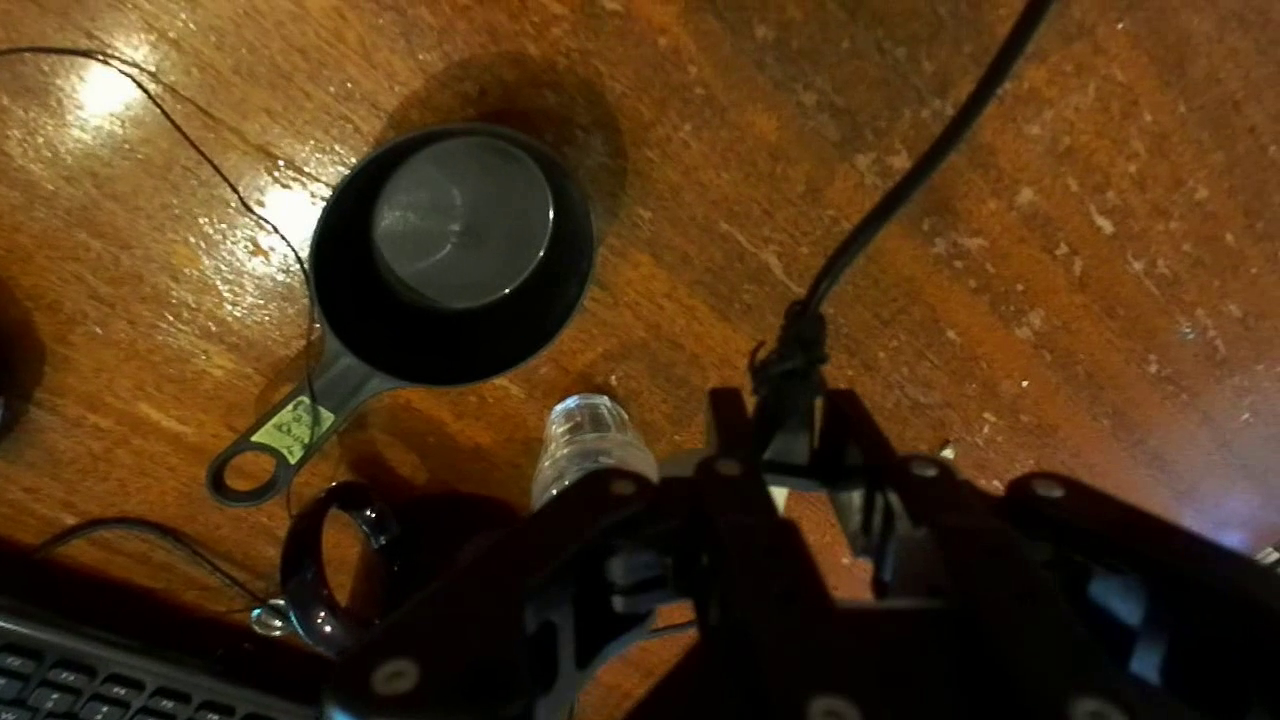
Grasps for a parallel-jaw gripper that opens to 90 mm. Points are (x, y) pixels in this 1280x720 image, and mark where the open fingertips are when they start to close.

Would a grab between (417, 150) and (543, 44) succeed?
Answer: No

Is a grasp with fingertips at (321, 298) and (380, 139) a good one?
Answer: No

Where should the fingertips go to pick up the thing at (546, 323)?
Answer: [[253, 181], [436, 260]]

